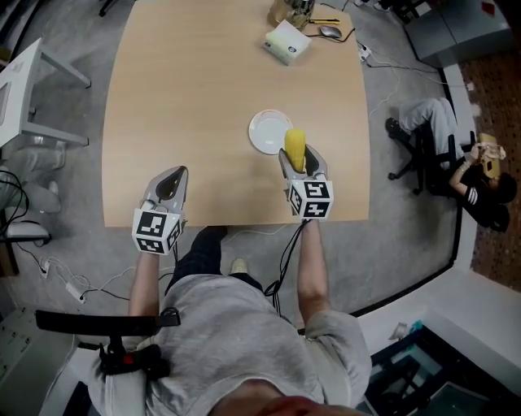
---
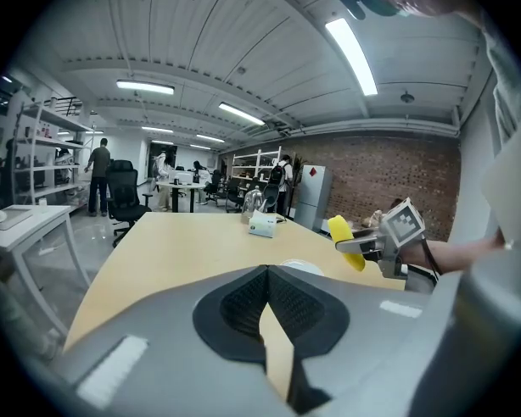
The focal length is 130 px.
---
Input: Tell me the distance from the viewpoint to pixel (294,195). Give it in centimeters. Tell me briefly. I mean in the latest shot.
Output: Its depth is about 342 cm.
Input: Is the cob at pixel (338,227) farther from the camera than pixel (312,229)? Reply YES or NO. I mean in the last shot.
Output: NO
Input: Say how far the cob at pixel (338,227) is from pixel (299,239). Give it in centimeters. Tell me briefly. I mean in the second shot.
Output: approx 40 cm
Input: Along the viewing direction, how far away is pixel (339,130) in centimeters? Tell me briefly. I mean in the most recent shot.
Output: It's 231 cm away.
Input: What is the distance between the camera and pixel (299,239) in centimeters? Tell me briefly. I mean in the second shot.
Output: Somewhere near 66 cm.
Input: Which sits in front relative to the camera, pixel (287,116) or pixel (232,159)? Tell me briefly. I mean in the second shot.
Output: Pixel (287,116) is nearer.
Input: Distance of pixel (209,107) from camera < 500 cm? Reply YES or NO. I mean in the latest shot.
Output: YES
